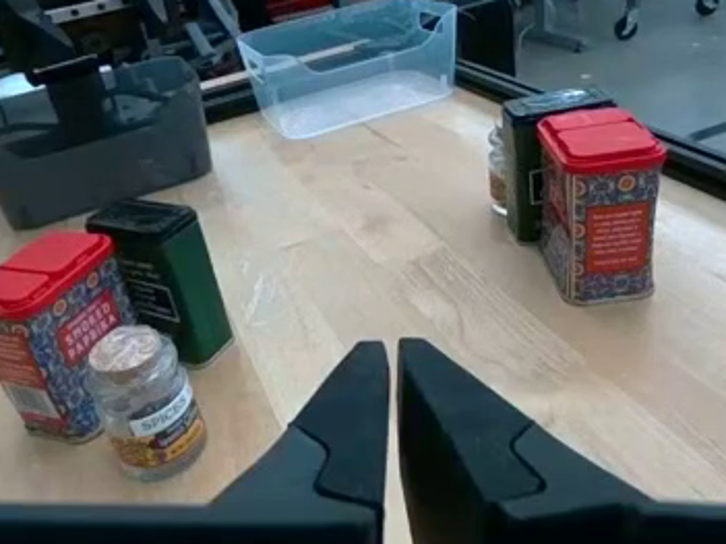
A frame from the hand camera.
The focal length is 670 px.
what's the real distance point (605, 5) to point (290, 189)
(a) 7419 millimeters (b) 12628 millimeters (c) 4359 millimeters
(c)
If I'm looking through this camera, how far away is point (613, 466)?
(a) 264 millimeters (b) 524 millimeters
(a)
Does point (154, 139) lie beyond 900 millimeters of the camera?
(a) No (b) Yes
(a)
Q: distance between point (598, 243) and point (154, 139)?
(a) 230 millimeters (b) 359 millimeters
(b)
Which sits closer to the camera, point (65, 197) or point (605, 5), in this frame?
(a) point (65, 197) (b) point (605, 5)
(a)
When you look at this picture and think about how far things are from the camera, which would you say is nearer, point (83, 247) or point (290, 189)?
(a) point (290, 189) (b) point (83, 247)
(b)
